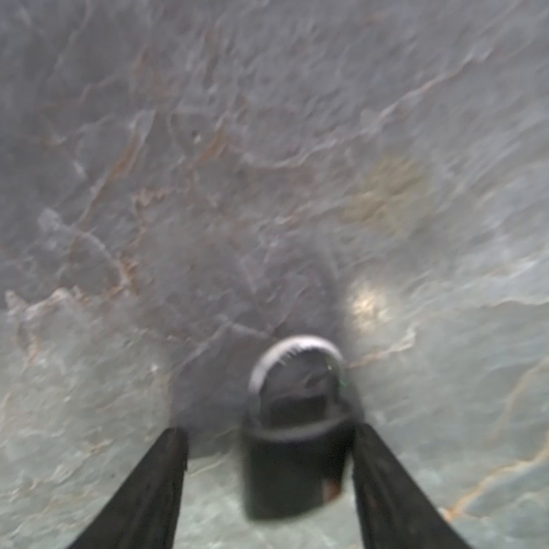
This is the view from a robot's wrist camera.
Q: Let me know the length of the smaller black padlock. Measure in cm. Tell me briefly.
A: My estimate is 5.1 cm.
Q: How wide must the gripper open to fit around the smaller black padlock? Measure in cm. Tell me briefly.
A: The smaller black padlock: about 3.3 cm.
